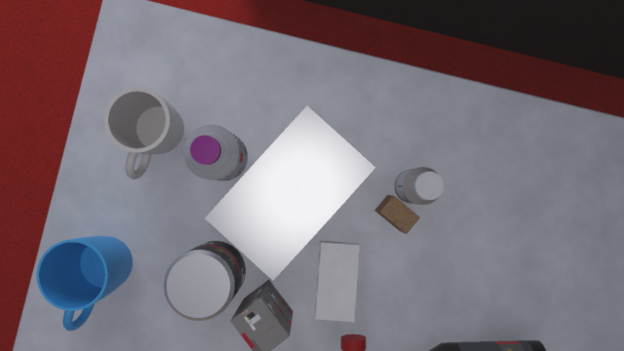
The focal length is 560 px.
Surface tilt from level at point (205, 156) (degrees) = 0
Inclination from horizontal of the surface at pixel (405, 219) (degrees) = 0
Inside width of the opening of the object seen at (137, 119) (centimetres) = 6.2
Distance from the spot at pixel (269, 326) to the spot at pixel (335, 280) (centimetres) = 12.3
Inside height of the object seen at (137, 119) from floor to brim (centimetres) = 8.5
